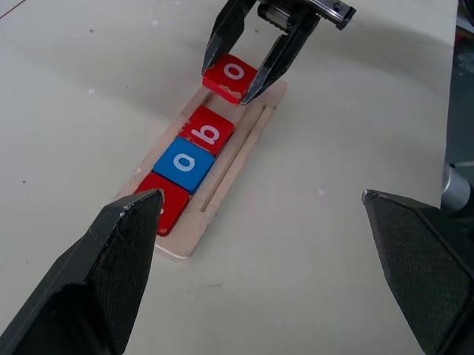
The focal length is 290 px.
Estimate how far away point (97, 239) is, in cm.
6.4
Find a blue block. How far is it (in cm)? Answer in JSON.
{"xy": [185, 163], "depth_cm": 19.4}
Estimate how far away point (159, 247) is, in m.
0.173
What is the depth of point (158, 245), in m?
0.173
